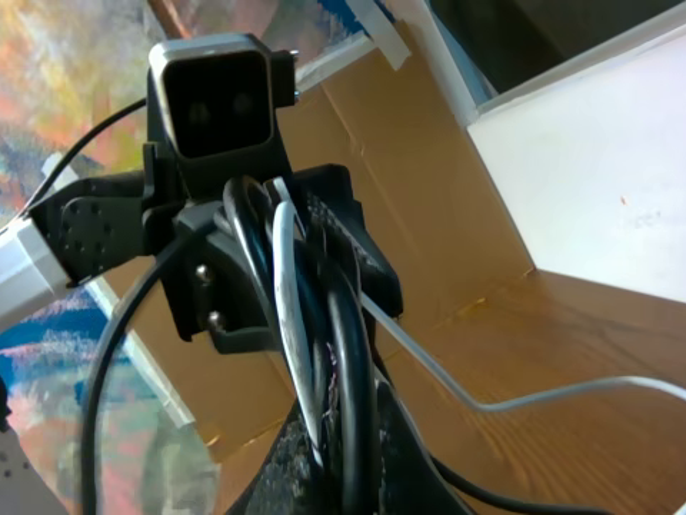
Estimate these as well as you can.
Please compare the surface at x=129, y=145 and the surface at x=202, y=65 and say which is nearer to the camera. The surface at x=202, y=65 sits closer.
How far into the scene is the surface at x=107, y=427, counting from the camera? Approximately 38.3 in.
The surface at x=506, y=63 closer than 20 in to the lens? No
